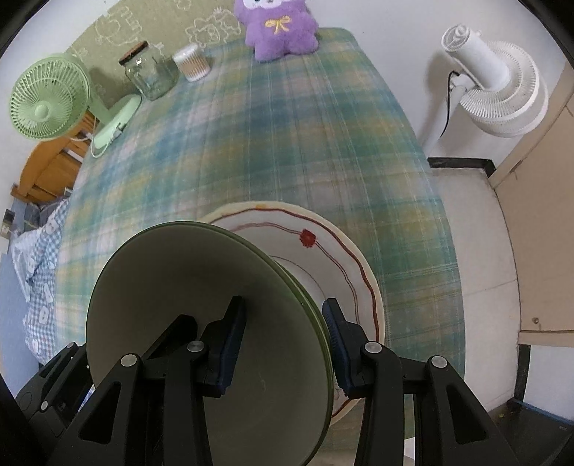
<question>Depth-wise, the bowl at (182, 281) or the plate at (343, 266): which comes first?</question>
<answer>The bowl is closer.</answer>
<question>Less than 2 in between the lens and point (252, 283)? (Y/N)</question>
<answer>N</answer>
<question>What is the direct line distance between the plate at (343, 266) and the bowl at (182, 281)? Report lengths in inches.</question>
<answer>4.1 in or so.</answer>
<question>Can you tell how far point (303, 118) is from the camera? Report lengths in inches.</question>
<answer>About 10.7 in.</answer>
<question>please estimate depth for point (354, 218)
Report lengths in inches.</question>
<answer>Estimated at 8.5 in.</answer>
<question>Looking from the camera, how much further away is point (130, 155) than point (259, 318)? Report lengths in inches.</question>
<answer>It's 9.2 in deeper.</answer>
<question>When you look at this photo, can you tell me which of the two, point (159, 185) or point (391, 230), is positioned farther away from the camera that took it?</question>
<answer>point (159, 185)</answer>
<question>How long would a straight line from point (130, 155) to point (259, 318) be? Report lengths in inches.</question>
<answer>About 16.4 in apart.</answer>
